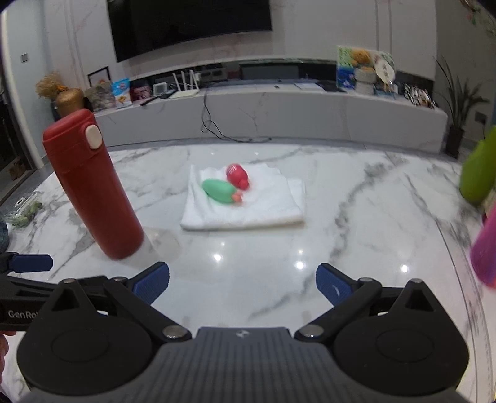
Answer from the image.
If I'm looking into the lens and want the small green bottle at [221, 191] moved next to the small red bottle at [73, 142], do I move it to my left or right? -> right
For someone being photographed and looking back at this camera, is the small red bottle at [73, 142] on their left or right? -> right
